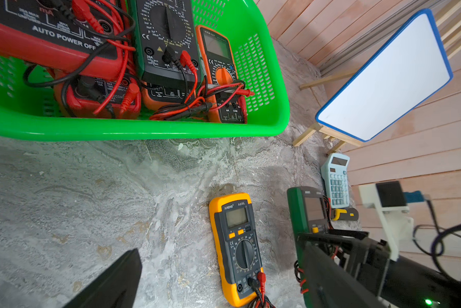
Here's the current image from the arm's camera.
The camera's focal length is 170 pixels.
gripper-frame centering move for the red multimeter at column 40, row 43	Left 126 mm / up 99 mm
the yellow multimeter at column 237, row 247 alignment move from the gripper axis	Right 22 mm / down 134 mm
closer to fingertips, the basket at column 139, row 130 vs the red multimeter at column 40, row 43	The basket
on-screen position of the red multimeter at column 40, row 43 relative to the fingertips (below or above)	Above
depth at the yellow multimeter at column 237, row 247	251 mm
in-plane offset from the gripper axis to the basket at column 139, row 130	Left 71 mm / up 39 mm
